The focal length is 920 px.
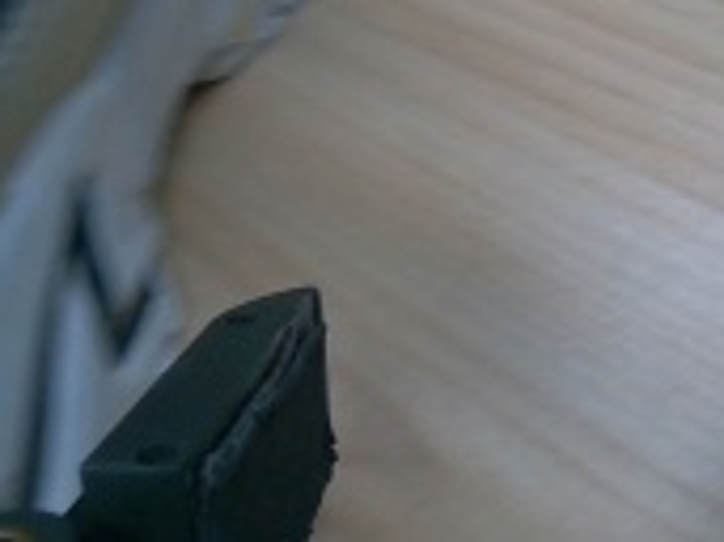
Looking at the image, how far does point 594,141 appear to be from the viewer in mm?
141

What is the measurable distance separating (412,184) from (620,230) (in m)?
0.03

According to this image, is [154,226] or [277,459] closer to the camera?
[277,459]

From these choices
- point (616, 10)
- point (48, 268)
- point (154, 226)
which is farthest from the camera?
point (616, 10)

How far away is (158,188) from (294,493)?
0.243 feet

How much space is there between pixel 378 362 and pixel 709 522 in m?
0.05

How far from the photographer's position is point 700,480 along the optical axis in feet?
0.37

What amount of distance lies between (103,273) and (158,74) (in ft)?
0.10

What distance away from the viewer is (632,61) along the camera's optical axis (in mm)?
147

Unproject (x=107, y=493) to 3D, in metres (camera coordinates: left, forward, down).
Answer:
(0.017, 0.067, 0.015)

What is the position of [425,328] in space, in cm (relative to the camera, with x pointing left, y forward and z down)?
(-0.9, 12.9, 0.8)

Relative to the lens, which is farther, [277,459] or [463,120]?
[463,120]

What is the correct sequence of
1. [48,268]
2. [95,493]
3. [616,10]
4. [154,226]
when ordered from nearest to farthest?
1. [95,493]
2. [48,268]
3. [154,226]
4. [616,10]

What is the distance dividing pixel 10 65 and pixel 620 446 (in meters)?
0.08

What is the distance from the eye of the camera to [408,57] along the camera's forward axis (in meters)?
0.15

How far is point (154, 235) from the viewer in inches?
5.18

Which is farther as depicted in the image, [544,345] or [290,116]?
[290,116]

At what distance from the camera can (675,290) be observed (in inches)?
5.00

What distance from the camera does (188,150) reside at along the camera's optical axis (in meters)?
0.15

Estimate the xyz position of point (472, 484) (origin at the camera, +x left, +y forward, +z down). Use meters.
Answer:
(-0.014, 0.118, 0.028)

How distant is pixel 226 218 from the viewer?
142 mm

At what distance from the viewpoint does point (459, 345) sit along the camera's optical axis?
0.13m

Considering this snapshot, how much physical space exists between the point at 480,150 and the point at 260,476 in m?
0.08
